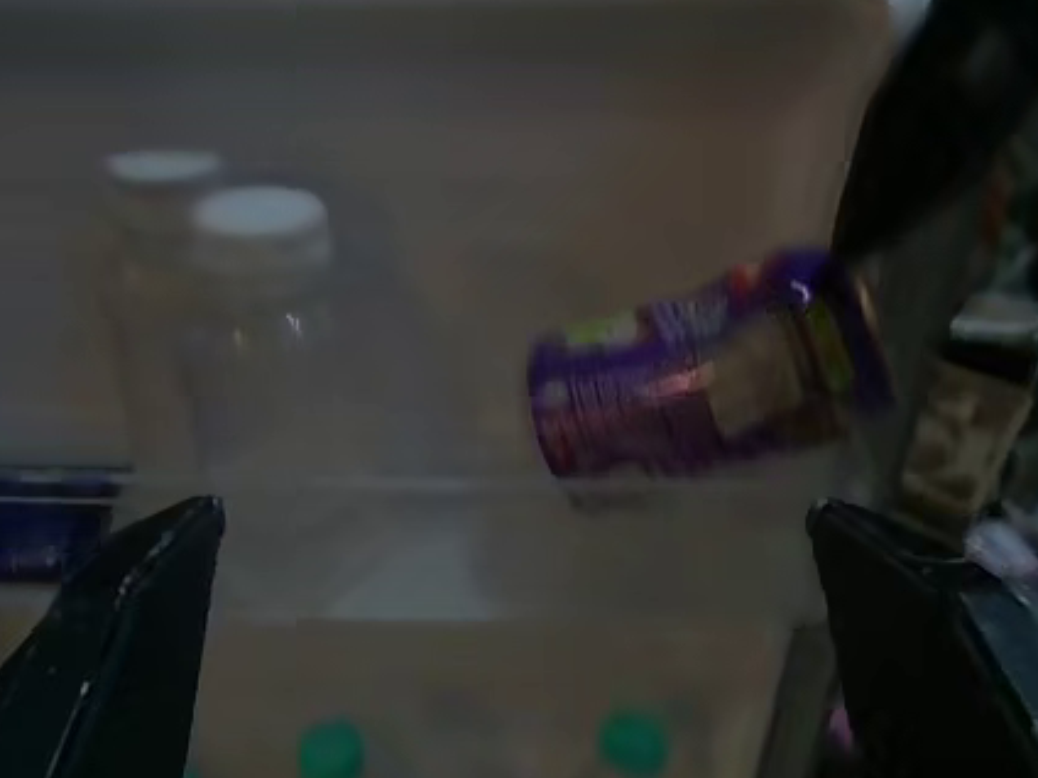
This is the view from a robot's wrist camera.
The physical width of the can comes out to 0.05 meters.
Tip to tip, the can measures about 0.09 meters.
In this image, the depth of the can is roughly 0.27 meters.
